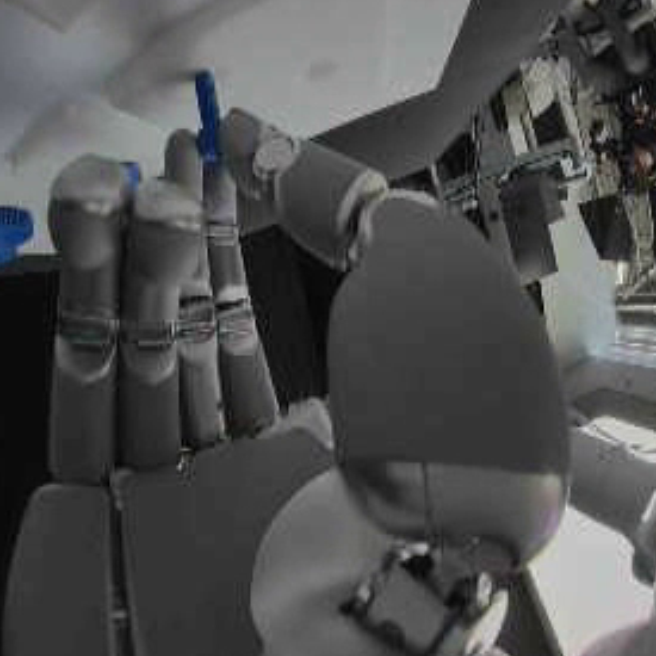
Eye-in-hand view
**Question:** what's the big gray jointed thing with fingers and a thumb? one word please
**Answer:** hand

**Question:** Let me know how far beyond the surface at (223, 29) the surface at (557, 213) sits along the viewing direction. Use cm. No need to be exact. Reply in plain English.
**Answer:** Close to 116 cm.

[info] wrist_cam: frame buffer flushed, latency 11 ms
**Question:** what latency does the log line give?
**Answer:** 11 ms

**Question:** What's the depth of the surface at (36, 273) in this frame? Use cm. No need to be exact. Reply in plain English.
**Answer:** The surface at (36, 273) sits about 32 cm away.

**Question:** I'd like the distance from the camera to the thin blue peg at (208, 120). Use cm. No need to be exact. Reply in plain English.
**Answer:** Estimated at 10 cm.

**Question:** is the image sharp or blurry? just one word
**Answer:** blurry

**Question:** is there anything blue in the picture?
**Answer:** yes, there are a few blue things on the left side.

